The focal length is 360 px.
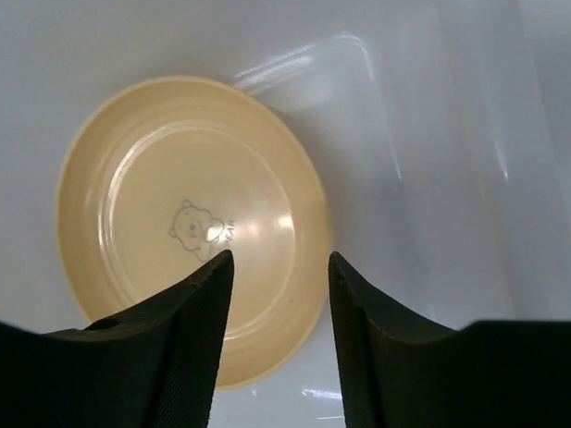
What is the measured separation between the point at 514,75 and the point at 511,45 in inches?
0.63

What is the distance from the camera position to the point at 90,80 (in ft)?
0.910

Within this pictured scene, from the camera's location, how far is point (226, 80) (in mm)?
243

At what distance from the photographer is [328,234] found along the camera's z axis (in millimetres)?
226

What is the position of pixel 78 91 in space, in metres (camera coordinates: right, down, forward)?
(-0.160, -0.095, 0.282)

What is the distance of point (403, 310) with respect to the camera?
0.284ft

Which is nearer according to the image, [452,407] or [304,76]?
[452,407]

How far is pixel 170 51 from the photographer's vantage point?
0.253 m

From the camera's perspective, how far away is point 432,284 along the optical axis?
0.217 meters

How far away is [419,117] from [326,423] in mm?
210

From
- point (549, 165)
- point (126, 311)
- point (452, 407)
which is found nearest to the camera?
point (452, 407)

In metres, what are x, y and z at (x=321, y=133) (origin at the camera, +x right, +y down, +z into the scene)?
(0.023, -0.050, 0.227)

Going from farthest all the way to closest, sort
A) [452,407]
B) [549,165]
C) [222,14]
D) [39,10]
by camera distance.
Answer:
[39,10], [222,14], [549,165], [452,407]

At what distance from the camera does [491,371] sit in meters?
0.033

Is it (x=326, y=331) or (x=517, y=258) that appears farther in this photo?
(x=326, y=331)

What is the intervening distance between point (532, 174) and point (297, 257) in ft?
0.477

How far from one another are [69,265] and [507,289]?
0.938 feet

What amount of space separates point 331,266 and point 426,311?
4.55 inches

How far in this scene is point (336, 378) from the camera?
0.242 meters

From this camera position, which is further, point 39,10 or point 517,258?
point 39,10

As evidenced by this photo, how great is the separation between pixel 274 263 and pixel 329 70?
0.128 m

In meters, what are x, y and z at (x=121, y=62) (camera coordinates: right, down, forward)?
(-0.120, -0.112, 0.267)

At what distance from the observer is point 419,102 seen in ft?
0.691
